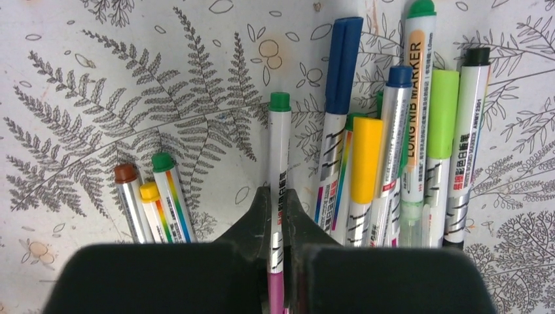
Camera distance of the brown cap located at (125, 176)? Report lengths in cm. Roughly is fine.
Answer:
Estimated at 14 cm.
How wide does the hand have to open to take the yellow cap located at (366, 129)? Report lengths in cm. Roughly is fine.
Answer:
It's about 1 cm across.
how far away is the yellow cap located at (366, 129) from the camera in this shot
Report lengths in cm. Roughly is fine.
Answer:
Roughly 12 cm.
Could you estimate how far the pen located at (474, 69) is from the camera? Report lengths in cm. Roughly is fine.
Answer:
The pen located at (474, 69) sits about 12 cm away.
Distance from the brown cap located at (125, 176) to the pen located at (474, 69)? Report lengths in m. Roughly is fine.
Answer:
Approximately 0.17 m.
